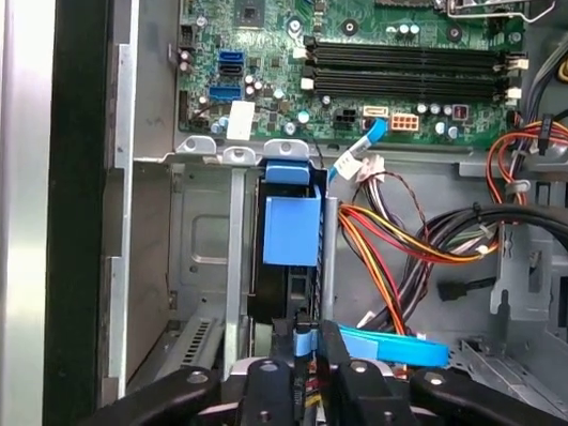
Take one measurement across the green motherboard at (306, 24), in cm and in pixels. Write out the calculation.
Real size ≈ 24.1 cm
Opposite edges: (181, 20), (522, 31)
Size in the image = sqrt((522 - 181)^2 + (31 - 20)^2) = 341 px
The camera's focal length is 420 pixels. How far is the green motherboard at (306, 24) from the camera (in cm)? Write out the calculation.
Distance = focal length * real size / size in the image = 420 * 24.1 / 341 = 29.7 cm
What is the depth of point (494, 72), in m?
0.294
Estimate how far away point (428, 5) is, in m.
0.296
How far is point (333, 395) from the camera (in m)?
0.114
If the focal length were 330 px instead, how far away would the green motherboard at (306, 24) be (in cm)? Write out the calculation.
Distance = focal length * real size / size in the image = 330 * 24.1 / 341 = 23.3 cm
